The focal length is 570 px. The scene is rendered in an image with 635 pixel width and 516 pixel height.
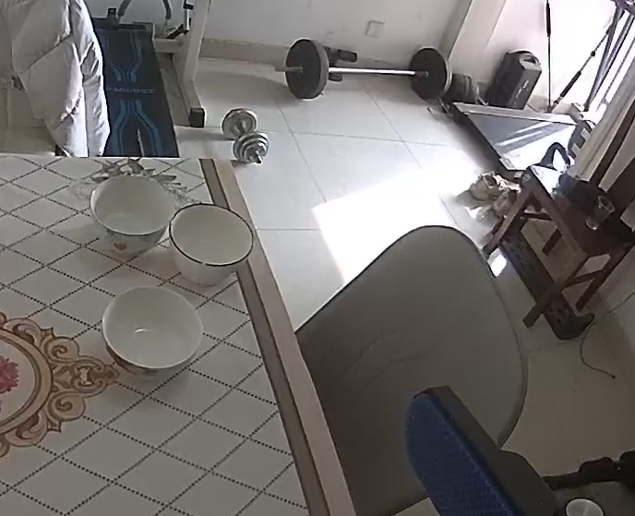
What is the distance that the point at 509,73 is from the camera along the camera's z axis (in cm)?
319.5

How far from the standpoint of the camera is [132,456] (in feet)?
1.86

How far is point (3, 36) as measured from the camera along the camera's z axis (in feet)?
3.60

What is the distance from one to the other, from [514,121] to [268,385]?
290.0 centimetres

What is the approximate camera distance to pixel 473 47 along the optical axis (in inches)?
121.00

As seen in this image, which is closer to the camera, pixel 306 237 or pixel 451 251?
pixel 451 251

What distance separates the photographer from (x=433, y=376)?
2.589 ft

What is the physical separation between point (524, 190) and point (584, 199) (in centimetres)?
25.5

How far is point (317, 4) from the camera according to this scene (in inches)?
105.95

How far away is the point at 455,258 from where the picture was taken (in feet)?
2.69

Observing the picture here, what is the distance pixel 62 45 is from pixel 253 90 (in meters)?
1.48

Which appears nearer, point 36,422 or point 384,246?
point 36,422

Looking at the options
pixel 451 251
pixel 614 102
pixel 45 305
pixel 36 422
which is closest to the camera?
pixel 36 422

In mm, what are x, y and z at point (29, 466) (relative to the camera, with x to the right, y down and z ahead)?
(-288, 225, 511)

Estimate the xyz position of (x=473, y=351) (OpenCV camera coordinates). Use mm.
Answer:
(214, 124, 744)

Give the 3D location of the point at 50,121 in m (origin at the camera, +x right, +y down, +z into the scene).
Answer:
(-0.632, -0.331, 1.230)

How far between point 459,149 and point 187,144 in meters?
1.44

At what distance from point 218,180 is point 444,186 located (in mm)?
1808

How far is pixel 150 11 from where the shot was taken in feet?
7.44

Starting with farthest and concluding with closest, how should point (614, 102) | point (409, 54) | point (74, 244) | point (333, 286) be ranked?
point (409, 54) > point (614, 102) > point (333, 286) > point (74, 244)

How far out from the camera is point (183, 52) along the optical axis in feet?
7.51

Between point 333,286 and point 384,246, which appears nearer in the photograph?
point 333,286

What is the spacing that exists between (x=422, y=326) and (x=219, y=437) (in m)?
0.35
